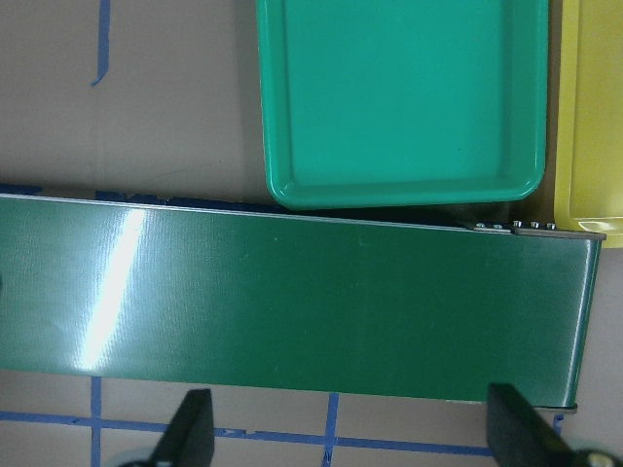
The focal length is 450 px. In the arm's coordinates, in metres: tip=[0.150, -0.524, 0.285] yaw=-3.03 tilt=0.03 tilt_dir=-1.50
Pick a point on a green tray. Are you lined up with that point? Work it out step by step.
Green tray: at (399, 102)
Going straight down, the gripper lands at: (328, 280)
Error right in the image ≈ 0.072 m
Error up in the image ≈ 0.156 m
Image right, in the arm's axes = (cos(yaw), sin(yaw)) = (cos(-3.03), sin(-3.03)) = (-0.994, -0.111)
Image up, in the arm's axes = (-sin(yaw), cos(yaw)) = (0.111, -0.994)
Move = error right · image right + error up · image up = 0.072 · (-0.994, -0.111) + 0.156 · (0.111, -0.994) = (-0.054, -0.163) m
New position = tip + move = (0.150, -0.524) + (-0.054, -0.163) = (0.096, -0.687) m
Length of the move = √((-0.054)² + (-0.163)²) = 0.172 m
Lined up (within 0.02 m)? 0.172 ≥ 0.02, so no
